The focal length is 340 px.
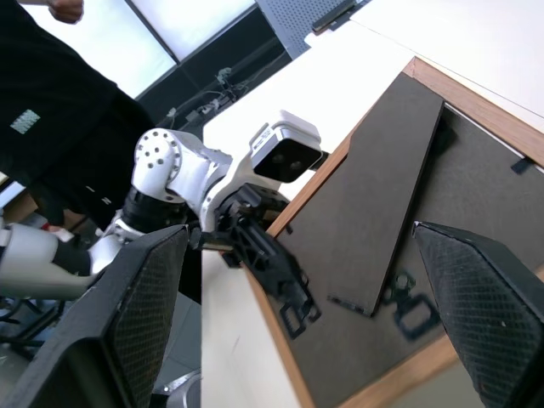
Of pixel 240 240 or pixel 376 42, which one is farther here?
pixel 376 42

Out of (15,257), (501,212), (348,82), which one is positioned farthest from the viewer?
(348,82)

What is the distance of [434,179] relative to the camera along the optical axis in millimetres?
152

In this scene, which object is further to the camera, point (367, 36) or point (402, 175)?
point (367, 36)

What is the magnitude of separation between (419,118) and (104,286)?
0.15 metres

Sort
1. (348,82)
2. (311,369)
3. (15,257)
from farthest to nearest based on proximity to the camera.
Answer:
(348,82) > (15,257) > (311,369)

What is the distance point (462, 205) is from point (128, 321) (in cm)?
13.4

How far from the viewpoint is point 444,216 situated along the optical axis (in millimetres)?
143

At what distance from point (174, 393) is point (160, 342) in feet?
1.48

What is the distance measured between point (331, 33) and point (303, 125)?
0.56 meters

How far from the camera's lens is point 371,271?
0.16 m

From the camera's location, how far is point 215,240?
24.1 centimetres

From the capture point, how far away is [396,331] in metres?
0.15

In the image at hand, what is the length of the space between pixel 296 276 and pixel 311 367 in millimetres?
50

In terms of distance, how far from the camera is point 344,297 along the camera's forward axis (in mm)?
171

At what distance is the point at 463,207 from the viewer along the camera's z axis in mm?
139

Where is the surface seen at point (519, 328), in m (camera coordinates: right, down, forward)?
(0.046, 0.023, 0.060)

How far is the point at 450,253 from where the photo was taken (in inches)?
3.28

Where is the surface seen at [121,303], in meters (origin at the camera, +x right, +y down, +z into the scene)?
(-0.027, 0.018, 0.061)

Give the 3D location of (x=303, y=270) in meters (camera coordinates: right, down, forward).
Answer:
(0.021, 0.040, 0.201)

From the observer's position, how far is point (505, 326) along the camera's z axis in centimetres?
6.4

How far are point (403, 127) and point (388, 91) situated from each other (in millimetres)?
24

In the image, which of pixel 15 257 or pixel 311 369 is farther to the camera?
pixel 15 257
